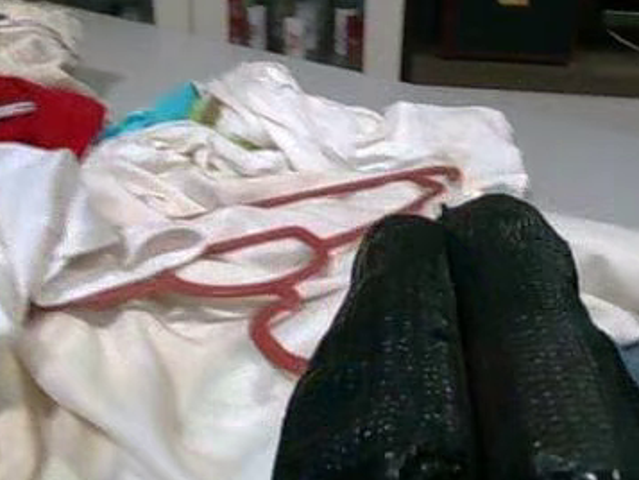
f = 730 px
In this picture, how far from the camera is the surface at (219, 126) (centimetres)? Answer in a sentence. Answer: The range from the camera to the surface at (219, 126) is 52.5 centimetres.
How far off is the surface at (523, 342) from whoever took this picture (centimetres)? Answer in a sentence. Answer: The surface at (523, 342) has a depth from the camera of 6.7 centimetres.
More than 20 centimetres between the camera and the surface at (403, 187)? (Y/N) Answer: Y.
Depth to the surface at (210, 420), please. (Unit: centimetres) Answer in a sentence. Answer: In this image, the depth of the surface at (210, 420) is roughly 25.8 centimetres.
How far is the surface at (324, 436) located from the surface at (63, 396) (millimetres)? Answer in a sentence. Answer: The real-world distance between the surface at (324, 436) and the surface at (63, 396) is approximately 245 millimetres.
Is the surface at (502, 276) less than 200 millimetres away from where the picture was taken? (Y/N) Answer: Y.
